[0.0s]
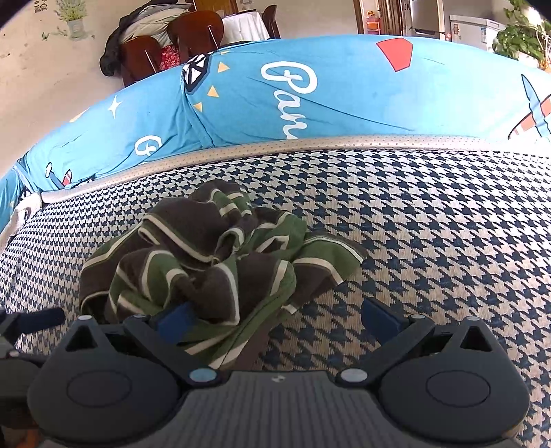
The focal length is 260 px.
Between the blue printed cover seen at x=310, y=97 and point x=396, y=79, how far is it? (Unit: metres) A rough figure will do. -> Estimated: 0.14 meters.
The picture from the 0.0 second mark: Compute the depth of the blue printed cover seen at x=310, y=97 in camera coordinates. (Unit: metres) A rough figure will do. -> 0.35 meters or so.
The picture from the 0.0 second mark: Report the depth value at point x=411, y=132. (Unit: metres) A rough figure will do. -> It's 0.34 meters away.
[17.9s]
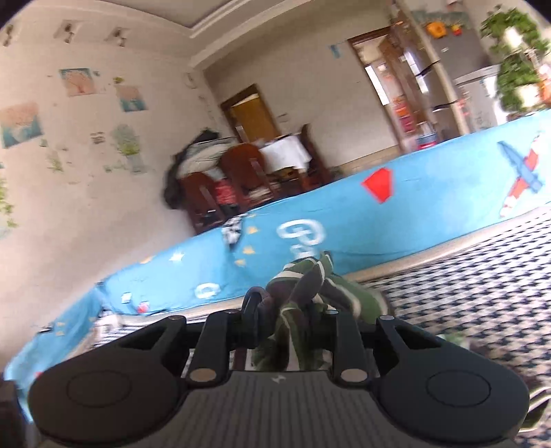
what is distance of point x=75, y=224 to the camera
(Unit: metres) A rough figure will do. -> Point x=75, y=224 sits about 1.18 meters away.
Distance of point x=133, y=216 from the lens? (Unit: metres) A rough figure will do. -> That's 1.63 meters.
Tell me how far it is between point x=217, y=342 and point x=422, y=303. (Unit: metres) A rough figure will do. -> 0.34 meters or so.
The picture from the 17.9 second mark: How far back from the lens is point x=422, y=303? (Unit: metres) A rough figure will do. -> 0.32 meters.
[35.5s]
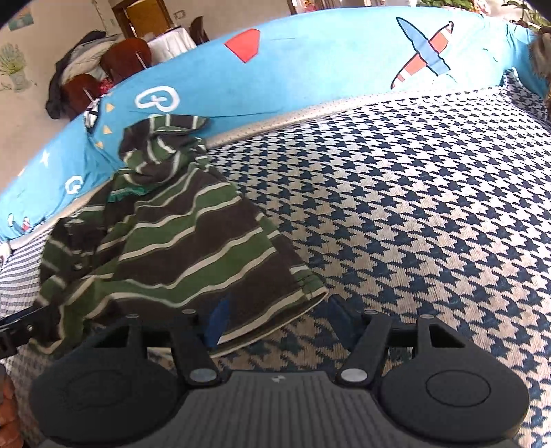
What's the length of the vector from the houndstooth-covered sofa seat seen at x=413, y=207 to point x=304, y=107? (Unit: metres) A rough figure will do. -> roughly 0.26 meters
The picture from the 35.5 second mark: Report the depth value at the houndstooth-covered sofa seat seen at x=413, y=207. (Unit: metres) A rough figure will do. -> Somewhere near 0.21 meters.
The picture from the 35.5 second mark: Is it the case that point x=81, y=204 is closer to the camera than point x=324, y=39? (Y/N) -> N
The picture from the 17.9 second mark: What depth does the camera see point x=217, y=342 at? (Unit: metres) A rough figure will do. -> Point x=217, y=342 sits about 0.07 meters away.
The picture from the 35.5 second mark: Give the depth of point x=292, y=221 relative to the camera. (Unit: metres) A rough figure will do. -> About 0.25 meters.
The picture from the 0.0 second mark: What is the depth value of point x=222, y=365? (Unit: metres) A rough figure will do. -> I'd estimate 0.15 meters.
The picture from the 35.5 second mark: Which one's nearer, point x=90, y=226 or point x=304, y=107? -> The closer one is point x=90, y=226.
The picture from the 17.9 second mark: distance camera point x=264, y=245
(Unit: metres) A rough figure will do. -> Point x=264, y=245 sits about 0.54 meters away.
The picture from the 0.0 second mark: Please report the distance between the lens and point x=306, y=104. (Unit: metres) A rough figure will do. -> Approximately 0.36 meters.
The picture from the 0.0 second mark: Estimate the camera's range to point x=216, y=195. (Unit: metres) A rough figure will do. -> Approximately 0.22 meters.
